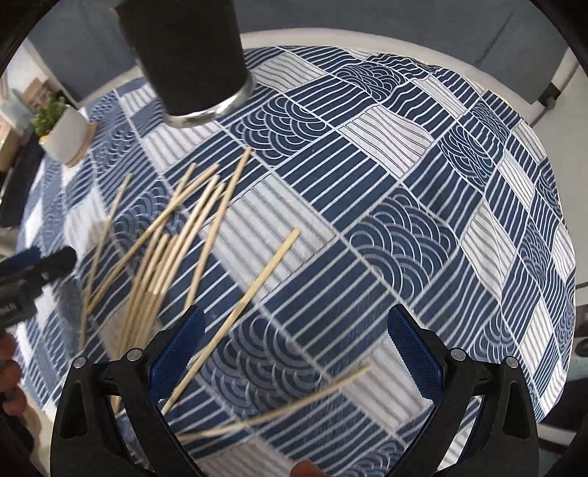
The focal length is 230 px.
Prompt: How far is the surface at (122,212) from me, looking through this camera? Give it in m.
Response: 0.170

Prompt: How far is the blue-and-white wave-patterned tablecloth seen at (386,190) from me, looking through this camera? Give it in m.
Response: 0.167

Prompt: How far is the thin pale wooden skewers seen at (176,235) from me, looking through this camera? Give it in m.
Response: 0.161

